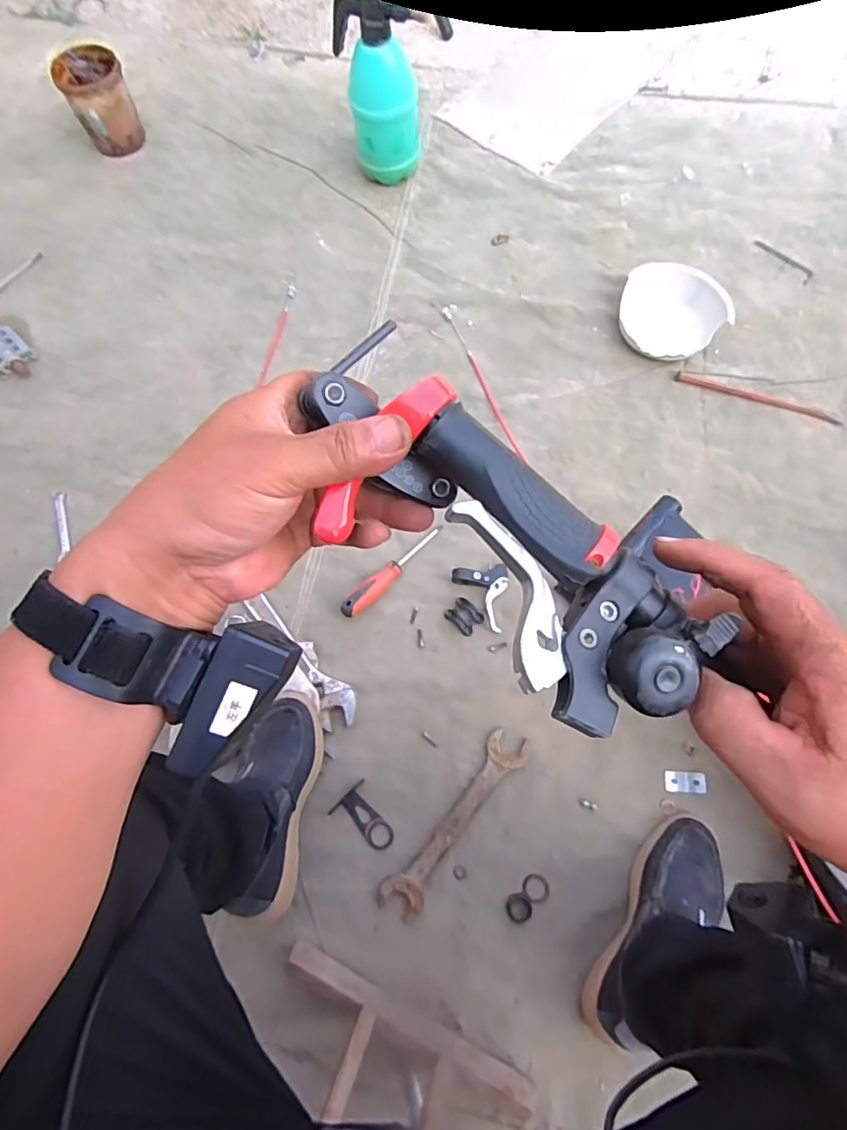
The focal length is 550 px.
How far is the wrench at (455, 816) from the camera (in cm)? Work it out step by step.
Edge pixels: (505, 731), (381, 907)
True size across the view: about 28.7 cm
Size in pixels = sqrt((505 - 381)^2 + (907 - 731)^2) = 215 px
Depth = focal length * true size / size in pixels = 550 * 28.7 / 215 = 73.4 cm
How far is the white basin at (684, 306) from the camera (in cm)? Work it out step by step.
Edge pixels: (618, 313), (735, 313)
True size across the view: about 20.5 cm
Size in pixels = 735 - 618 = 117 px
Depth = focal length * true size / size in pixels = 550 * 20.5 / 117 = 96.4 cm
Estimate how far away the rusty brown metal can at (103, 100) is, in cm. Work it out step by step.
Edge pixels: (67, 47), (137, 152)
True size across the view: about 23.6 cm
Size in pixels = sqrt((137 - 67)^2 + (152 - 47)^2) = 126 px
Depth = focal length * true size / size in pixels = 550 * 23.6 / 126 = 103.0 cm
